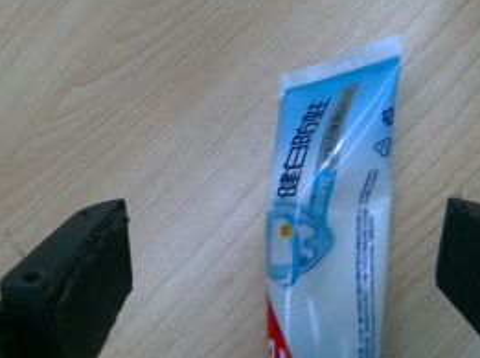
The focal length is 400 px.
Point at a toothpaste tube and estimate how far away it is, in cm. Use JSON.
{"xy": [333, 254], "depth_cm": 14.1}
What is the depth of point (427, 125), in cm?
16.3
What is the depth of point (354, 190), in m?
0.14
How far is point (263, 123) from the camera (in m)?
0.18
